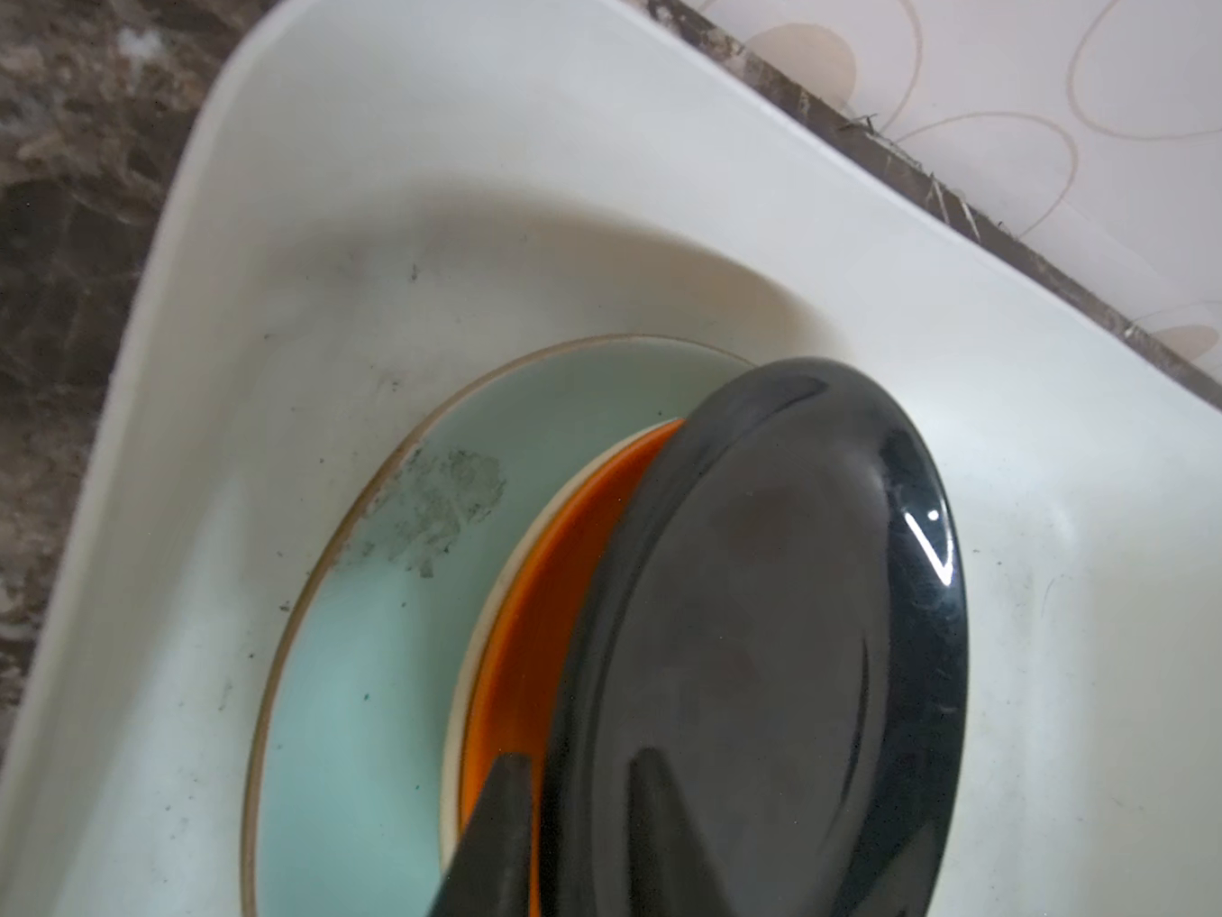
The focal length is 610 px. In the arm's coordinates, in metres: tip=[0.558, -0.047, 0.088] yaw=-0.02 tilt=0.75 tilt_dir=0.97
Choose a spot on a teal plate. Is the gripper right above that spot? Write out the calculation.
Teal plate: at (341, 845)
Where the gripper would land: (446, 688)
Error right in the image ≈ -0.026 m
Error up in the image ≈ -0.025 m
Image right, in the arm's axes = (cos(yaw), sin(yaw)) = (cos(-0.02), sin(-0.02)) = (1.000, -0.020)
Image up, in the arm's axes = (-sin(yaw), cos(yaw)) = (0.020, 1.000)
Move = error right × image right + error up × image up = -0.026 × (1.000, -0.020) + (-0.025) × (0.020, 1.000) = (-0.026, -0.024) m
Goal = tip + move = (0.558, -0.047) + (-0.026, -0.024) = (0.532, -0.071) m
Length of the move = √((-0.026)² + (-0.024)²) = 0.035 m
Lined up (within 0.02 m)? 0.035 ≥ 0.02, so no
